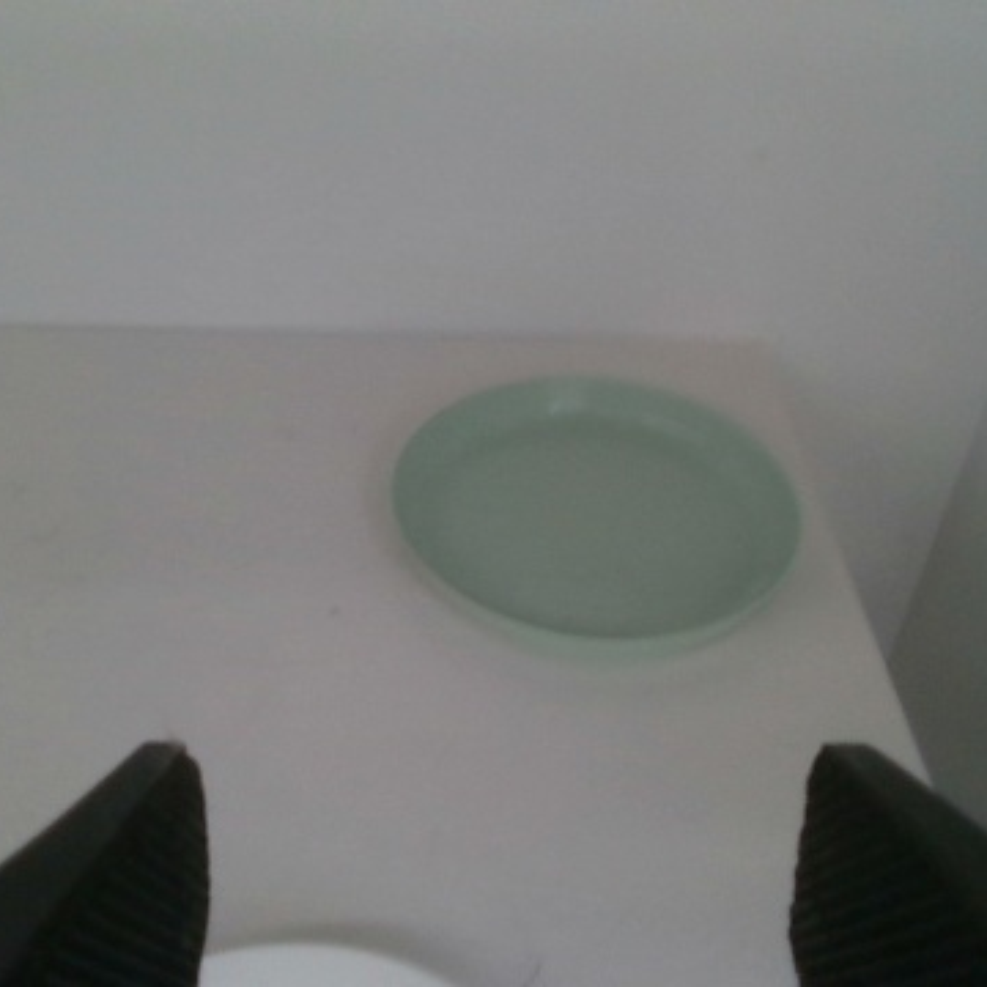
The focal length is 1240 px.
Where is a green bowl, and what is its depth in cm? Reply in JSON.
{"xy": [601, 514], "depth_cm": 58.6}
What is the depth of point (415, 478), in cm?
59.1
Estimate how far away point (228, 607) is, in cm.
53.5
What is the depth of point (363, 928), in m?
0.428
